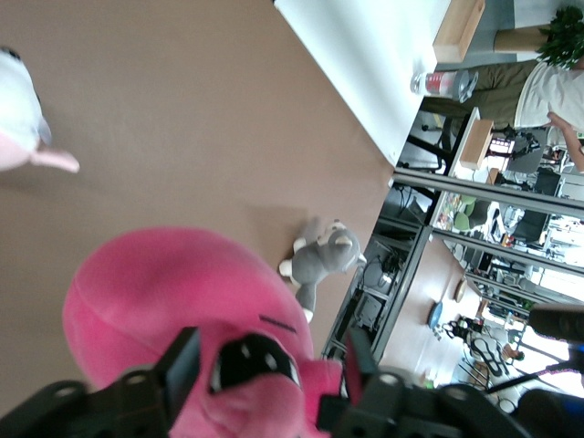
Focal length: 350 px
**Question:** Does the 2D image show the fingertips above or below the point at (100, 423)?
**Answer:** above

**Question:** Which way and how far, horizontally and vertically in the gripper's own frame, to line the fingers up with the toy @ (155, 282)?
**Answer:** left: 0.063 metres, up: 0.029 metres

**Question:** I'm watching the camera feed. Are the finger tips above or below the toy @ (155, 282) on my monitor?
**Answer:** below

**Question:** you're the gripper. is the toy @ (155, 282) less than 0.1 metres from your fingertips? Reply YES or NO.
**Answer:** YES

